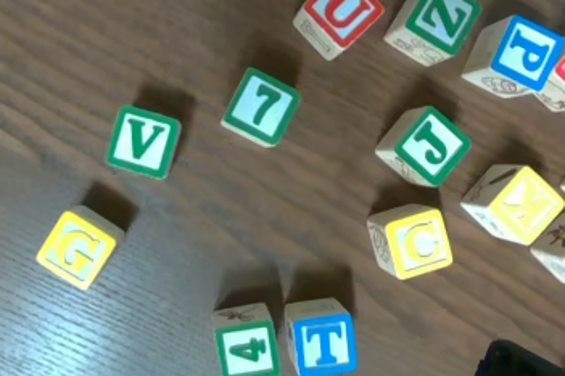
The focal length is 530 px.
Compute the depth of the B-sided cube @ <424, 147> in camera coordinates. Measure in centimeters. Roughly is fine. About 26 centimetres
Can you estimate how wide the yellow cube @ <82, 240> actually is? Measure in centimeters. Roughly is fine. About 3 centimetres
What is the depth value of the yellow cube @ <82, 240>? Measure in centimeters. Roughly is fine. About 26 centimetres
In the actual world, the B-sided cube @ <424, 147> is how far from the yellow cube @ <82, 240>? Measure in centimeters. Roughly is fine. About 17 centimetres
